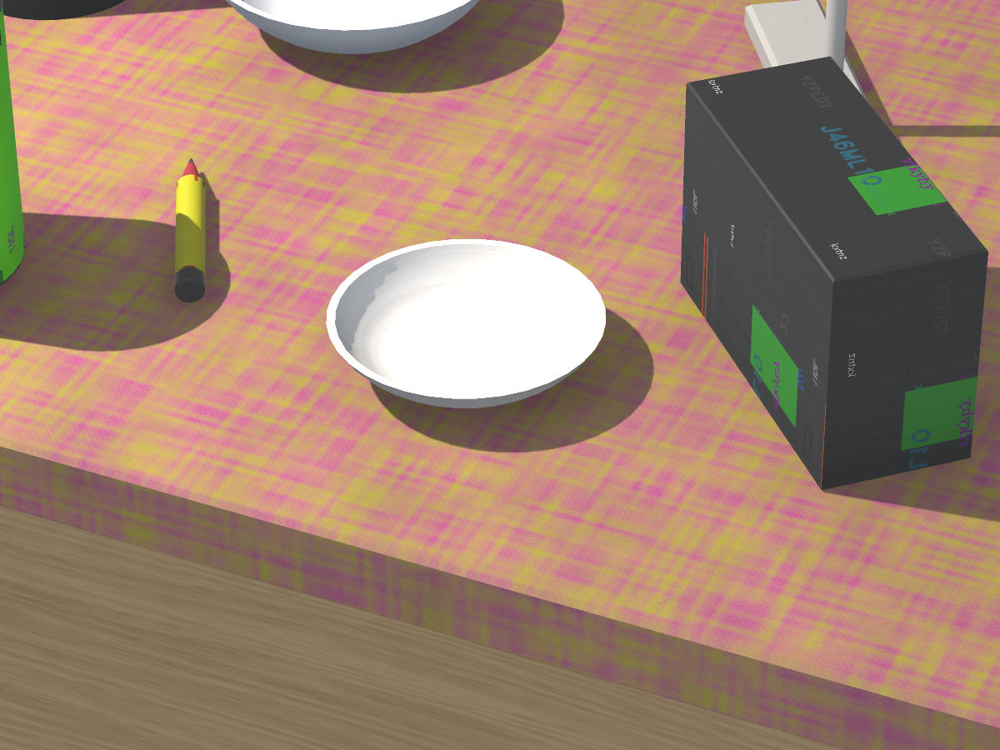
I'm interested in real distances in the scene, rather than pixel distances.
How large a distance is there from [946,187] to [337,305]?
24.5cm

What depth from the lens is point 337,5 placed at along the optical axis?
1.486 metres

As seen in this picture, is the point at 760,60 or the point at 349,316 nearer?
the point at 349,316

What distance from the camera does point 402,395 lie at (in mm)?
1254

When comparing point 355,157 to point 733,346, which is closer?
point 733,346

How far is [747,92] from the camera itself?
127.7 cm

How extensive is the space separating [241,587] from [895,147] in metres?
1.130

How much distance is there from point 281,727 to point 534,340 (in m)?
0.952

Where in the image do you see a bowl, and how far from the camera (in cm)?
(466, 322), 130.7 cm

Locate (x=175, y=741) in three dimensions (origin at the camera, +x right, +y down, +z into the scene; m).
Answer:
(-0.192, 0.216, 2.202)

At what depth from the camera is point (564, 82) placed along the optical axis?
4.743 ft

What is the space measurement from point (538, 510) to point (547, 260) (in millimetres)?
121

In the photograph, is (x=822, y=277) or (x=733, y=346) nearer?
(x=822, y=277)

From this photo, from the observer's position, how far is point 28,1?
1.481m

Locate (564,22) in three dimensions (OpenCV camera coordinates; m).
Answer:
(0.026, -0.140, 1.483)

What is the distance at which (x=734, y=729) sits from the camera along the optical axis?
220.9cm

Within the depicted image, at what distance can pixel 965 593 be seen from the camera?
1190 mm

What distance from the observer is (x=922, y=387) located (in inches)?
48.12
